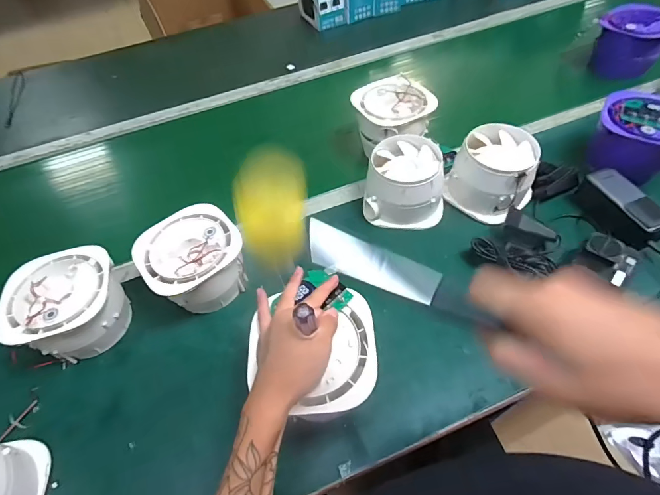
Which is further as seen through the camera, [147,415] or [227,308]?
[227,308]

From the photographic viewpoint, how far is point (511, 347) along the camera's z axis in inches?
8.66

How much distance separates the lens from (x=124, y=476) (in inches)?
17.65

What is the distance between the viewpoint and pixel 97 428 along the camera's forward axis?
48.3 centimetres

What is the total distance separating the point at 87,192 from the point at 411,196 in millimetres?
1189

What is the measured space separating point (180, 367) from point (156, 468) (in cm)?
12.2

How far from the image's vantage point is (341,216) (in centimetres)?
66.6

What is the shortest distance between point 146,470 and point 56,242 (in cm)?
102.4

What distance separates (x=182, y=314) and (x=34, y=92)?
864 millimetres

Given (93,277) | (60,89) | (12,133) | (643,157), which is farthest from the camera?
(60,89)

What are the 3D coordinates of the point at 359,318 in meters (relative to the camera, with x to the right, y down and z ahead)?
(0.033, 0.080, 0.429)

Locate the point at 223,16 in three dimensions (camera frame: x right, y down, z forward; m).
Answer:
(-0.466, -1.015, 1.667)

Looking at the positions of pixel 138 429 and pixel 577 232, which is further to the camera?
pixel 577 232

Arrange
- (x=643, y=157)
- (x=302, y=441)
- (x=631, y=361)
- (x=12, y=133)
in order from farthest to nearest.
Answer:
(x=12, y=133), (x=643, y=157), (x=302, y=441), (x=631, y=361)

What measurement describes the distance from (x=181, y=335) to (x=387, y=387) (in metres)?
0.302

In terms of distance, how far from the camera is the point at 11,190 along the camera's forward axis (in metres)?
1.062

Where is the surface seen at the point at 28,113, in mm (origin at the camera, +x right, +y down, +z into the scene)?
(-770, -341, 966)

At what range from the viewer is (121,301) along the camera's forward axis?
0.549 meters

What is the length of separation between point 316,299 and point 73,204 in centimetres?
118.4

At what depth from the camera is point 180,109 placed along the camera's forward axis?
0.894 m

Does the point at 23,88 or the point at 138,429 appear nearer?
the point at 138,429

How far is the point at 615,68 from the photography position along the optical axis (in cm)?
85.8

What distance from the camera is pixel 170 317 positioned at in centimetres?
57.0
